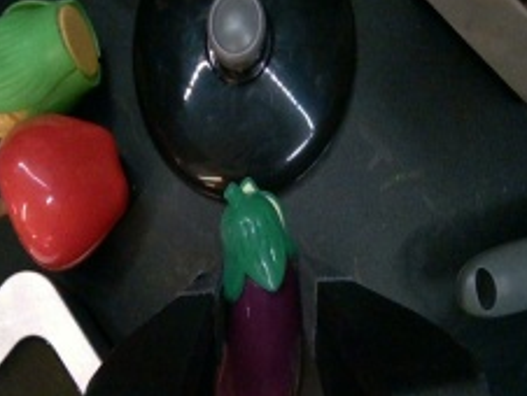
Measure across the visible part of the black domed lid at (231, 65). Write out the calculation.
Real span ≈ 11.0 cm
Endpoints: (136, 65), (353, 65)
Apparent span = 353 - 136 = 217 px
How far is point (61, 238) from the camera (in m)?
0.156
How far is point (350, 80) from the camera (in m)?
0.180
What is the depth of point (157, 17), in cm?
18.6
